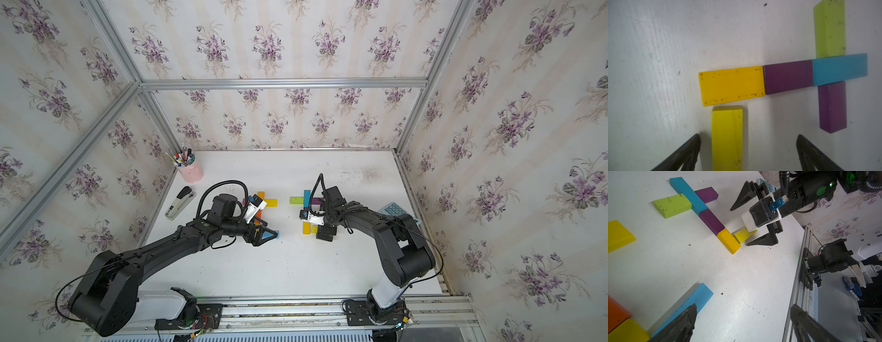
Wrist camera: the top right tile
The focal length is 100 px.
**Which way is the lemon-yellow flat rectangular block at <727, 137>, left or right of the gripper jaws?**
Going by the photo, left.

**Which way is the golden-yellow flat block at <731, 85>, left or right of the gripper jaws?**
Going by the photo, left.

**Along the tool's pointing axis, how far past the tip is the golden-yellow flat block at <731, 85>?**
1.5 cm more.

